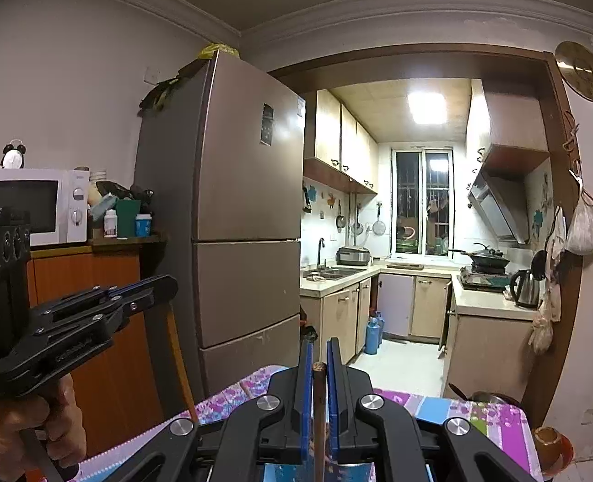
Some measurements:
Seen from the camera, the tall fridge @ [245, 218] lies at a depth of 1000 mm.
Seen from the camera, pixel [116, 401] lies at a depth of 756 mm.
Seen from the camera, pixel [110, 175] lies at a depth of 1093 mm.
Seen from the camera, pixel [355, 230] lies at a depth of 3494 mm.
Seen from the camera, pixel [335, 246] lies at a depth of 3206 mm.
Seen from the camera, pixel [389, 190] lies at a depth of 3328 mm.
